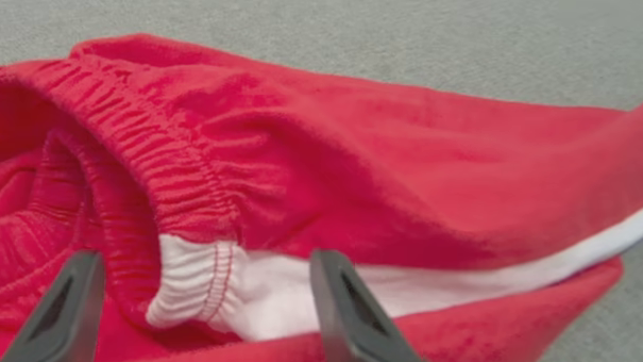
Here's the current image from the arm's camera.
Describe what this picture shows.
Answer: A red garment with a gathered elastic band and a white stripe lies on a grey surface, with two gripper fingers at the bottom edge.
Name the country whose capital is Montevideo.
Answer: Montevideo is the capital of Uruguay.
Depth to the point at (555, 69), please. Use a full sentence.
Answer: The distance between the camera and the point at (555, 69) comes out to 31.8cm.
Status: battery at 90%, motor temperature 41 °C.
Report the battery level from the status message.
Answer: 90%
Please report the distance between the lens and the garment at pixel (285, 143). Use a full sentence.
Answer: The garment at pixel (285, 143) has a depth from the camera of 13.3cm.
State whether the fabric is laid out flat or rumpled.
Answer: rumpled
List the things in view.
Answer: red and white garment, gripper fingers, grey surface
